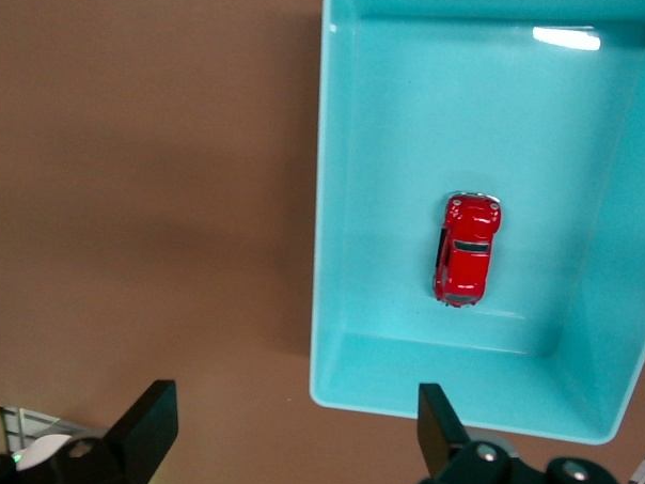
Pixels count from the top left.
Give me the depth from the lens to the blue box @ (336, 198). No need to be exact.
333 mm

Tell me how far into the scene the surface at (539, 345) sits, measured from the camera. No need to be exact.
401 mm

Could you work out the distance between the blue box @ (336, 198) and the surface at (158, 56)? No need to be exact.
200 mm

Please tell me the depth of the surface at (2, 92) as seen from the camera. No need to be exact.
393 mm

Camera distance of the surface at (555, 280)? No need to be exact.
376 mm

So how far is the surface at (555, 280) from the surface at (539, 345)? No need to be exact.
71 mm

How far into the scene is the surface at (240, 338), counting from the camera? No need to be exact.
454 mm

